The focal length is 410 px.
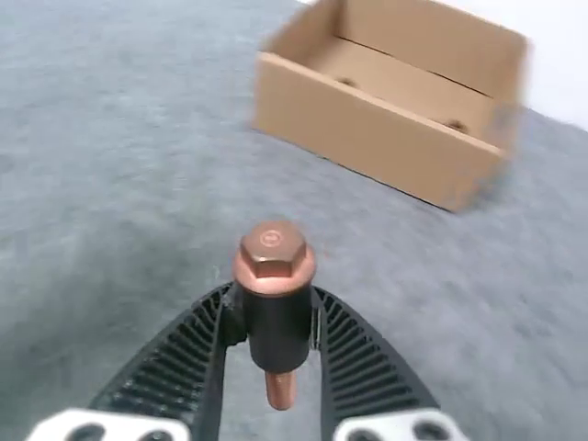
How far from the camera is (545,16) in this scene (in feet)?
1.30

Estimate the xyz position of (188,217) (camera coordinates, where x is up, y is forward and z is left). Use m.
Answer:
(0.003, 0.287, 0.079)

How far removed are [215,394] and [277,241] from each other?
0.04 m

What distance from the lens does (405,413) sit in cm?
7.8

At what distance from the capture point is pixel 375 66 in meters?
0.44

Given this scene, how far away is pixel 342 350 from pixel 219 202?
0.22 metres

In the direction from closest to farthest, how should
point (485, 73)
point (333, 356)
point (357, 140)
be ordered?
point (333, 356) → point (357, 140) → point (485, 73)

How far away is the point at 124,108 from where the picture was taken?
337mm

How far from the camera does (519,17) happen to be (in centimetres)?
40.8

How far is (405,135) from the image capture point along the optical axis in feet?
0.97

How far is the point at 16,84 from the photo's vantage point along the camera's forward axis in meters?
0.33

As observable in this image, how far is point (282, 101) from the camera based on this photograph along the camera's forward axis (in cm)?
32.0

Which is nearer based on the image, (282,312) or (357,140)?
(282,312)

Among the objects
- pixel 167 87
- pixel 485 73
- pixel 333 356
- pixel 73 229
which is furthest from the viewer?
pixel 485 73

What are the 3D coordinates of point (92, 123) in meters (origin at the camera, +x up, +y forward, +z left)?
(0.075, 0.322, 0.163)

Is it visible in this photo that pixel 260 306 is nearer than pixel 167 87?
Yes

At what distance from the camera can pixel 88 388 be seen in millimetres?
216

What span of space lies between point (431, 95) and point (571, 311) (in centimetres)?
24.1

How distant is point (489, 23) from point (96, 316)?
41.7 centimetres

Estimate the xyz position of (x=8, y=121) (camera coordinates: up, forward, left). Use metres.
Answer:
(0.074, 0.308, 0.219)

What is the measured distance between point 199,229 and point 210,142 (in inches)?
3.31

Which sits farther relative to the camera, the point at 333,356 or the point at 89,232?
the point at 89,232

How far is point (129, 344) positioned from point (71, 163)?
0.473ft
